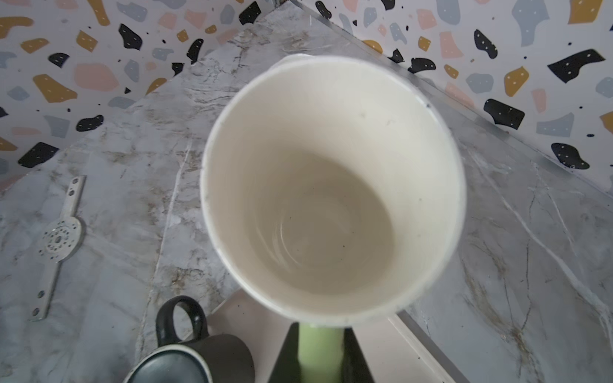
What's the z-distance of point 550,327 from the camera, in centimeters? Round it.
26 cm

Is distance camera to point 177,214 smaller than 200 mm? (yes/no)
no

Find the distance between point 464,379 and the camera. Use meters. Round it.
0.25 m

